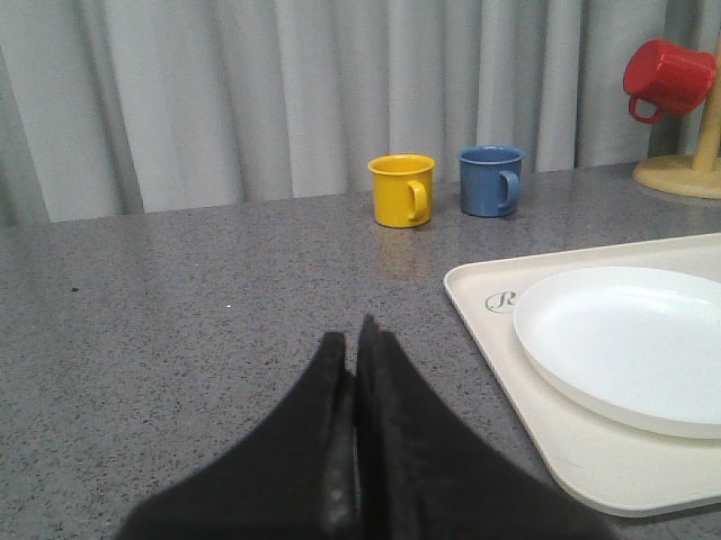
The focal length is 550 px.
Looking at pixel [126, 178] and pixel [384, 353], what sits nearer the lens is pixel [384, 353].
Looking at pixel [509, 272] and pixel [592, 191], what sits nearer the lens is pixel [509, 272].
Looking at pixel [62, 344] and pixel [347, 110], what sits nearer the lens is pixel [62, 344].
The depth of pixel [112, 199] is 0.722m.
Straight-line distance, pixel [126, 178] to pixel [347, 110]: 0.303m.
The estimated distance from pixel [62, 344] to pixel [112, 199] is 0.317m.
